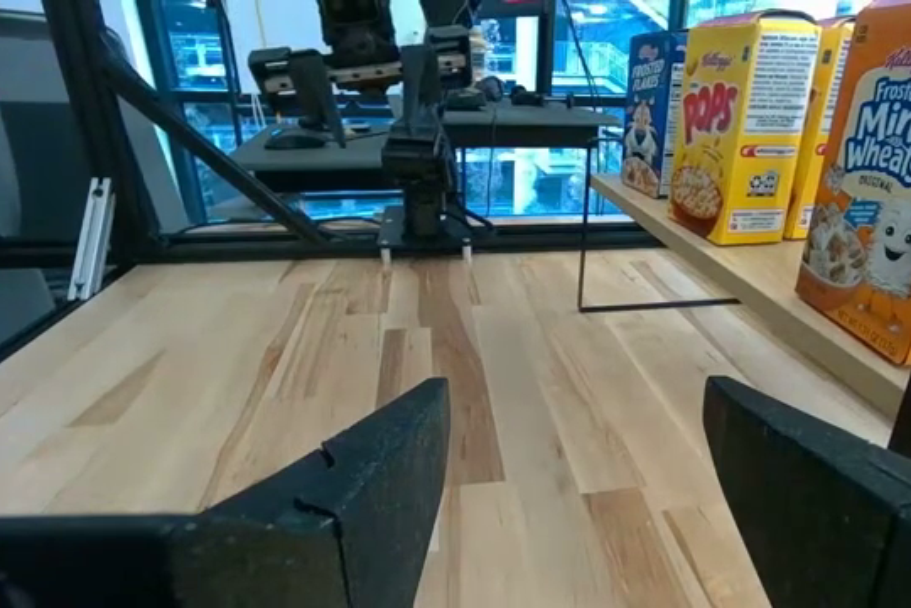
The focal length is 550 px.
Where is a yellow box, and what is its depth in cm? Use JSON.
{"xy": [751, 51], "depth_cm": 28.2}
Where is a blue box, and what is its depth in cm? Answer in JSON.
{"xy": [658, 49], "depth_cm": 43.1}
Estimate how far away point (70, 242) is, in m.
0.69
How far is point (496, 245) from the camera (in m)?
0.77
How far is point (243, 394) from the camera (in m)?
0.43
